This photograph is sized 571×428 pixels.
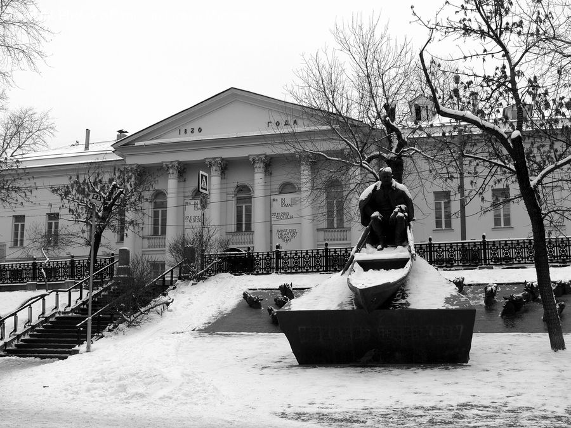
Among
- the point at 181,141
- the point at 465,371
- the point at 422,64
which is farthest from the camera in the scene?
the point at 181,141

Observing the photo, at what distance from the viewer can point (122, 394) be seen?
351 inches

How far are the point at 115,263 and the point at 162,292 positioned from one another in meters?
5.05

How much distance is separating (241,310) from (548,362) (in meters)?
10.6

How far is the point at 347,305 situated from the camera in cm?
1042

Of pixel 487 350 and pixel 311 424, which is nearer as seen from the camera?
pixel 311 424

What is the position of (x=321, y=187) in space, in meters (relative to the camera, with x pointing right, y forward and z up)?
(1.41, 23.48, 1.03)

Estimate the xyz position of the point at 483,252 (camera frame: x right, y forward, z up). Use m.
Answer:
(7.45, 22.84, -1.46)

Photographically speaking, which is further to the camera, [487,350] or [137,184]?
[137,184]

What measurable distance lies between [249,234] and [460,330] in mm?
29051

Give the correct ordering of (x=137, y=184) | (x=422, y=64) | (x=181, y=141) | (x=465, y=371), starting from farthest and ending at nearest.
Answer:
(x=181, y=141) > (x=137, y=184) > (x=422, y=64) > (x=465, y=371)

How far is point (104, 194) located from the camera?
27.5m

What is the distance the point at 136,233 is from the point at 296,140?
13617 mm

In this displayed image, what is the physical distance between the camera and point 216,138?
38719 mm

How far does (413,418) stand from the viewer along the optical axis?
269 inches

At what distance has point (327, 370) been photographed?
9945mm

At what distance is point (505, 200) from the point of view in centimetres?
1313

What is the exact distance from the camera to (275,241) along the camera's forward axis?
36.9 m

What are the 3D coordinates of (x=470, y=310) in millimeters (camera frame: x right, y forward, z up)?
(2932, 9609, -1529)

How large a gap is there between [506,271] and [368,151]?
1220 centimetres

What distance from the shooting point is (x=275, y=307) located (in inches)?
741

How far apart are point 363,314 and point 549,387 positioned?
3.08 metres

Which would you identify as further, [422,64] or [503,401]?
[422,64]
